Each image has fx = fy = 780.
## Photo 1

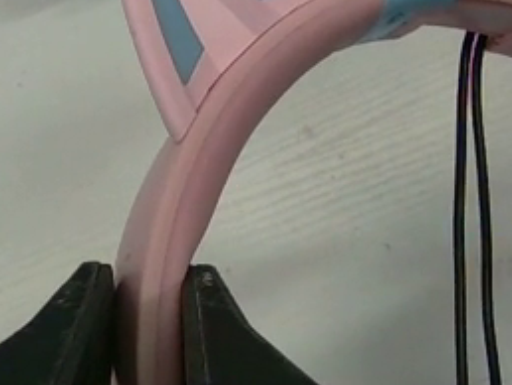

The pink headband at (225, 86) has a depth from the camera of 14.6 centimeters.
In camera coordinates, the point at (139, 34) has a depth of 14.7 centimeters.
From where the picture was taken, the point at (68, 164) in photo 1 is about 37.1 centimeters away.
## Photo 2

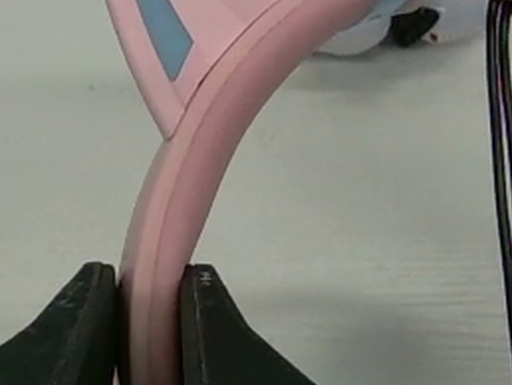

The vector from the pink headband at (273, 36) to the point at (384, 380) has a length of 27.0 centimeters.
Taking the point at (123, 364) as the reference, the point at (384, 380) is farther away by 25.6 centimeters.
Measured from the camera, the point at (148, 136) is 41.6 centimeters away.
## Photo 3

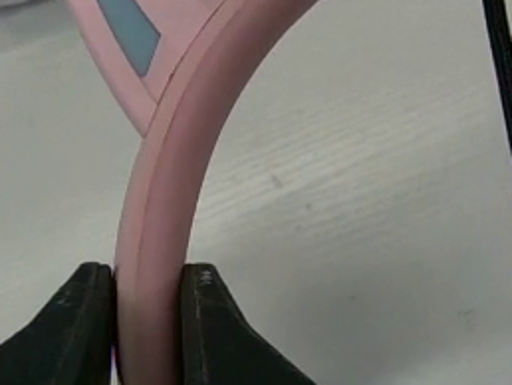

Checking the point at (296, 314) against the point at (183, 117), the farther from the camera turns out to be the point at (296, 314).
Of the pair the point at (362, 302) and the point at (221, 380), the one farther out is the point at (362, 302).
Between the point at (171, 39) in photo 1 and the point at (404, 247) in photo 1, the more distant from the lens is the point at (404, 247) in photo 1.
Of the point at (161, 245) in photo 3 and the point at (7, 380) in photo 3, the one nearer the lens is the point at (7, 380) in photo 3.
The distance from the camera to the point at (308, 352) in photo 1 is 36.0 centimeters.
